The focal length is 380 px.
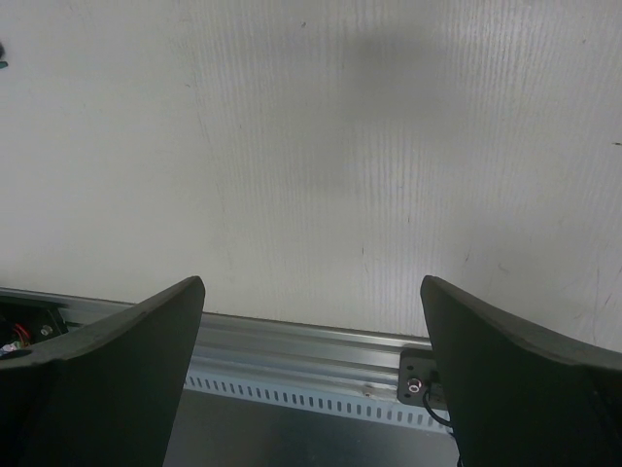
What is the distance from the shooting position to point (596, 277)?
28.1 centimetres

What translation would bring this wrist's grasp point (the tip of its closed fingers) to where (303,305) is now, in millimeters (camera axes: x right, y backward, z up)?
(-7, -213, -45)

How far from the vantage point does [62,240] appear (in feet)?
1.299

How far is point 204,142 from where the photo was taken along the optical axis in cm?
30.1

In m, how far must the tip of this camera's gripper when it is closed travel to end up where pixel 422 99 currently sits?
0.165

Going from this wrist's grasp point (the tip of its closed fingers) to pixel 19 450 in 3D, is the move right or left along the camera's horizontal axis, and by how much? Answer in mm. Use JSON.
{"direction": "left", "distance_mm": 47}

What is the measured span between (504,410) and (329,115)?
0.224 meters

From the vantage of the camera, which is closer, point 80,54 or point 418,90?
point 418,90

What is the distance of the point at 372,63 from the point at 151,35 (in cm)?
16.0

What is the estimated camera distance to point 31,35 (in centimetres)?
29.0

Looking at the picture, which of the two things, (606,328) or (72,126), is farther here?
(72,126)

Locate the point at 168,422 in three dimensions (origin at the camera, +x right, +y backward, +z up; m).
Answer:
(-0.045, -0.118, -0.057)

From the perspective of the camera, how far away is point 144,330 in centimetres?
10.0

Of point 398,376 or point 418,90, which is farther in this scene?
point 398,376

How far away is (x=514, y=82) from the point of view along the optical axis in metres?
0.232

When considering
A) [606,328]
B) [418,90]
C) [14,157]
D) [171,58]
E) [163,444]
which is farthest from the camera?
[14,157]

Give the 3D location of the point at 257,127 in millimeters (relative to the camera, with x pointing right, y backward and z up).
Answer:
(-41, -285, 83)

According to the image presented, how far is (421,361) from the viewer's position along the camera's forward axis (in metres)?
0.363

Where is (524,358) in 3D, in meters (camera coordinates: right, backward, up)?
(0.044, -0.077, -0.025)

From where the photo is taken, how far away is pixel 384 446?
0.438 meters

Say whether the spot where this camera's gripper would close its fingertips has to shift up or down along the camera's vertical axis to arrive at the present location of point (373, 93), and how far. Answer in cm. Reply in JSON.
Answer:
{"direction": "up", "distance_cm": 11.5}

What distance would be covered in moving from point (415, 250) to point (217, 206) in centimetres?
17.1

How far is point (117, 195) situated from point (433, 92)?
0.932ft

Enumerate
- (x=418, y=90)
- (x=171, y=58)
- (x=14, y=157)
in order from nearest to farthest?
1. (x=418, y=90)
2. (x=171, y=58)
3. (x=14, y=157)

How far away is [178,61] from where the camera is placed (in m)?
0.274

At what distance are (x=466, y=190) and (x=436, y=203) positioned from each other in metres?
0.022
